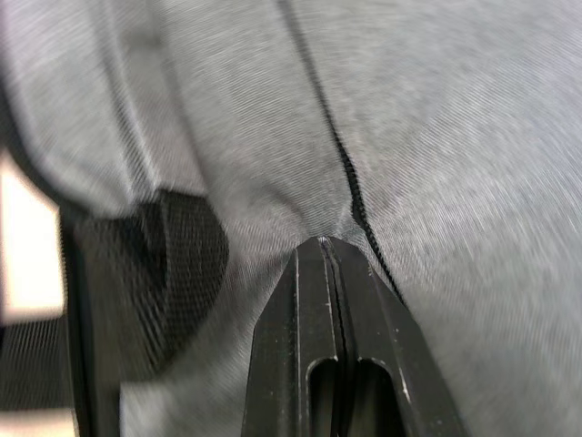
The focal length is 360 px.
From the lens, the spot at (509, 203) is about 9 centimetres away.
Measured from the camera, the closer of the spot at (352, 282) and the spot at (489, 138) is the spot at (352, 282).
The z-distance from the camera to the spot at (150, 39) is 10 centimetres.
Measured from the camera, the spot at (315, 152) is 10 centimetres away.
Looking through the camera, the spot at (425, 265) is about 9 centimetres away.
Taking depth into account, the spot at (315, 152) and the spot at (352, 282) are 4 centimetres apart.
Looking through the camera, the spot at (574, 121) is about 9 centimetres away.
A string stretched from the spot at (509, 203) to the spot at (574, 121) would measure 3 centimetres.
